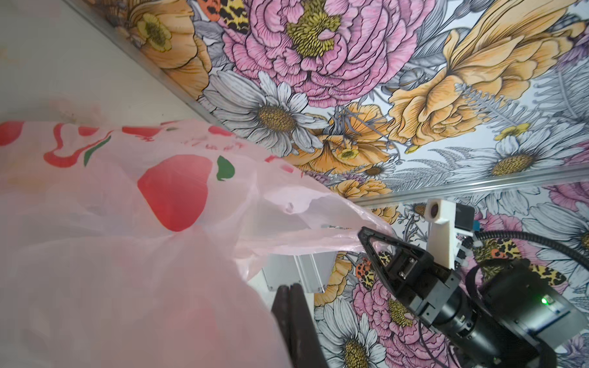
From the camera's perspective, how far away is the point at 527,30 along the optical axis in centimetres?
36.6

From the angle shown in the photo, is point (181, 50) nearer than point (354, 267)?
Yes

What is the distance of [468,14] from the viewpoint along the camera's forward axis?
0.347 metres

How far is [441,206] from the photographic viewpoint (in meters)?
0.288

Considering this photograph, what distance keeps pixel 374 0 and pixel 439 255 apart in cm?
36.0

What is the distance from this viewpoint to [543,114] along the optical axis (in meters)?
0.522

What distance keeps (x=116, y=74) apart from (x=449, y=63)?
0.601 m

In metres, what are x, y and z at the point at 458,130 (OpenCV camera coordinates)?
(0.433, -0.132, 0.578)

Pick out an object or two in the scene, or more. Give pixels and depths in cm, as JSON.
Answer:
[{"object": "silver metal case", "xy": [297, 272], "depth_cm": 55.8}]

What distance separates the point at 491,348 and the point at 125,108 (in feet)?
1.962

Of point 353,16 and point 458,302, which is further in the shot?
point 353,16

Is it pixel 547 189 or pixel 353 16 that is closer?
pixel 353 16

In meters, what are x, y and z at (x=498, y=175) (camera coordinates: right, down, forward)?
(0.692, -0.028, 0.751)

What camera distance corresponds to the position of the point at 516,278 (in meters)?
0.255

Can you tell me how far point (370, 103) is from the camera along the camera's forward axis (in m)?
0.506

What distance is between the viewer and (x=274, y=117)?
0.551m

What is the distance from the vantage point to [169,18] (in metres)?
0.356

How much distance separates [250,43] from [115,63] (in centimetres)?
22.7
